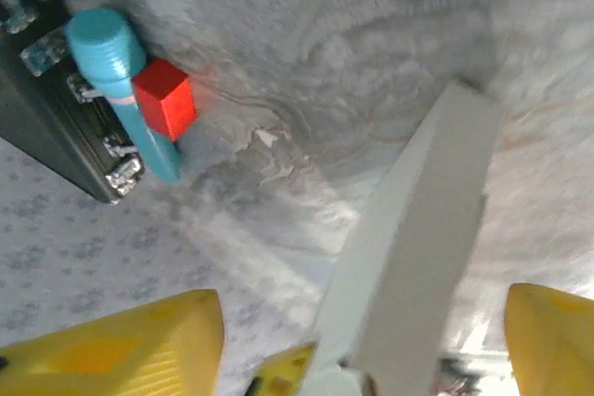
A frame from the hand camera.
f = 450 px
Would a small move of the gripper to the camera's left take it farther from the teal marker seen at (x=116, y=81)?
no

Would rotating the camera to the left push the paper box seen at (x=416, y=253) further from the centre of view?
yes

